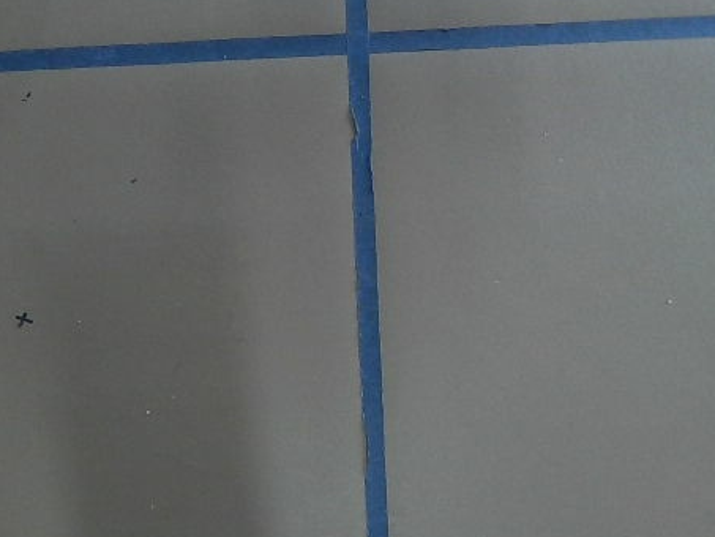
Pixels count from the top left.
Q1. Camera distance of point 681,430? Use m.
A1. 0.390

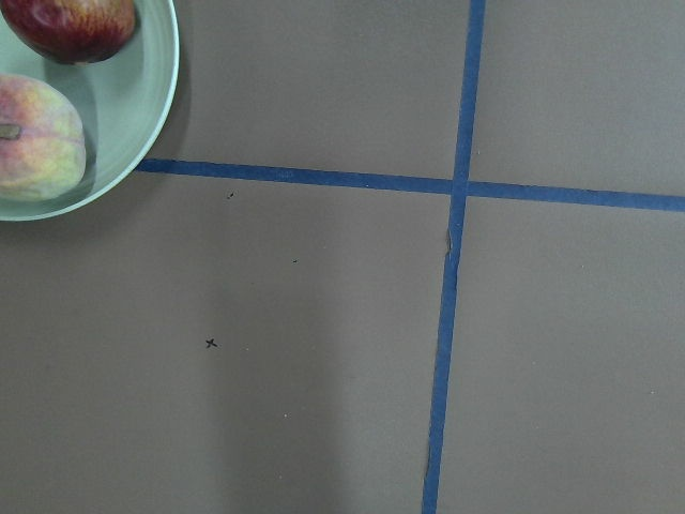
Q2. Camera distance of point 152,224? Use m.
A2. 0.382

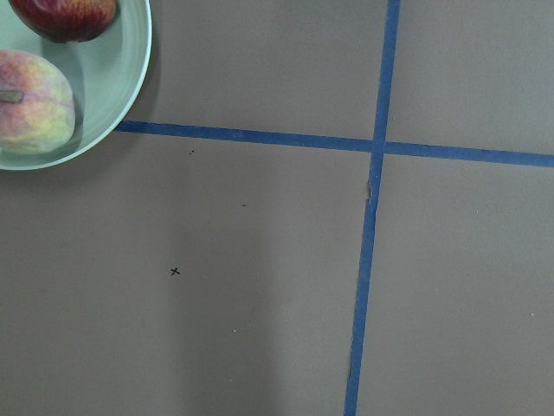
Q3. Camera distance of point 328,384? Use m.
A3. 0.384

